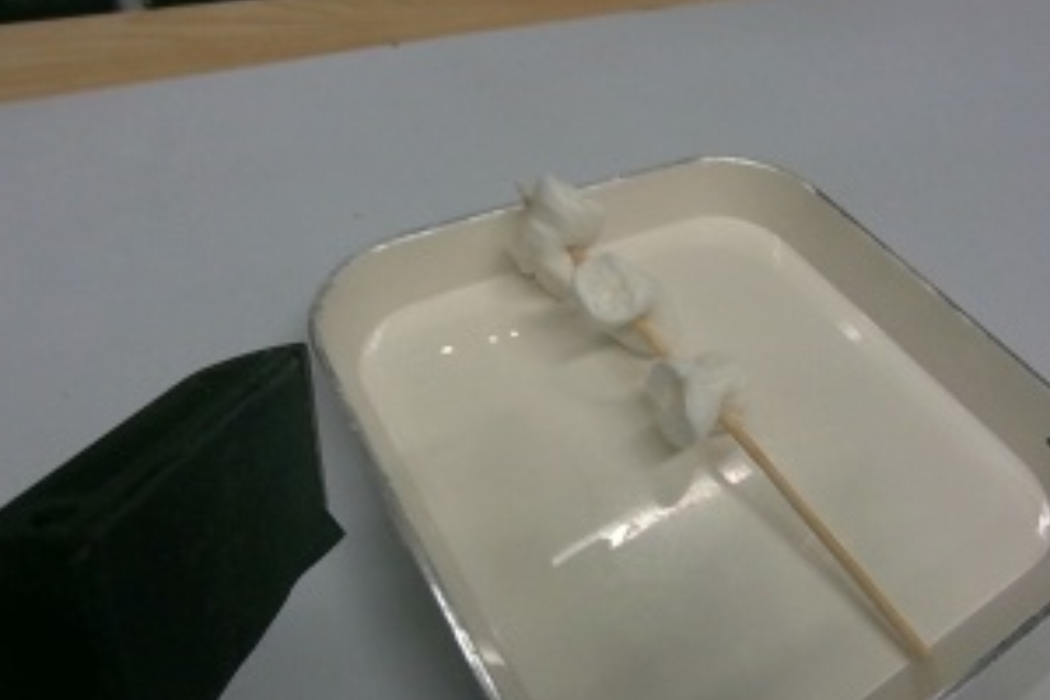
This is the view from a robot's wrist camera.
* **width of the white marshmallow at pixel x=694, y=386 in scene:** 2.3 centimeters
